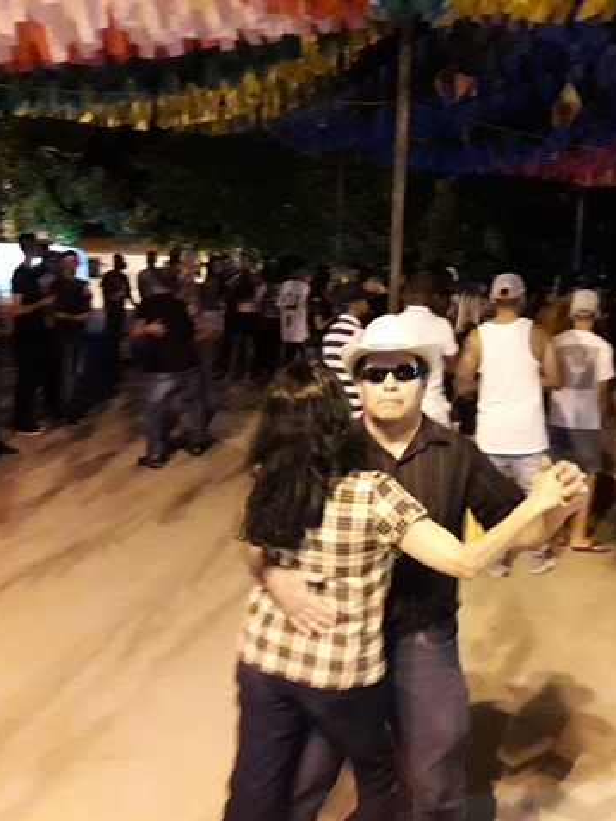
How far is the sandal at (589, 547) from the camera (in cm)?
569.0
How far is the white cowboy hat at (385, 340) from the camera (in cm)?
222.7
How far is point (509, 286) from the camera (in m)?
4.995
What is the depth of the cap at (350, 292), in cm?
565.0
